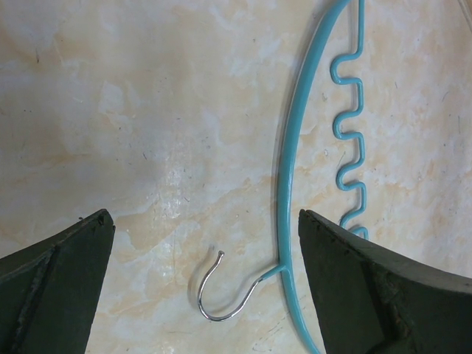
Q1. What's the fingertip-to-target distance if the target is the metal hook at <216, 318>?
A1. About 12.4 cm.

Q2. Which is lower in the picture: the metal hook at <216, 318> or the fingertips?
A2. The metal hook at <216, 318>.

